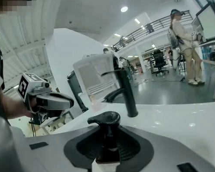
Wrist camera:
I want to know how far the spot at (x=110, y=108) is from the camera. Use feet. -> Its depth is about 1.2 feet.
I want to know how far the spot at (x=78, y=48) is from the camera. Use feet. -> Its depth is about 8.5 feet.
I want to know how far the spot at (x=78, y=107) is from the camera. Use feet. -> Its depth is about 5.0 feet.
I want to know how far the spot at (x=78, y=40) is from the camera. Use feet. -> Its depth is about 8.9 feet.
I want to know how far the spot at (x=154, y=78) is from the camera. Use feet. -> Its depth is about 7.9 feet.
I want to know how far the spot at (x=140, y=50) is from the camera. Use feet. -> Its depth is about 18.1 feet.
Quick one: depth of the spot at (x=88, y=43)? Use feet. -> Roughly 10.0 feet from the viewpoint.
